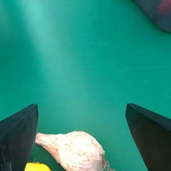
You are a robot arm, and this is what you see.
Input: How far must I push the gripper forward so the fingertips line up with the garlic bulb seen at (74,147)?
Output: 14 millimetres
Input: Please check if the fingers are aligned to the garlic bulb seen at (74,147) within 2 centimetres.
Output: Nope
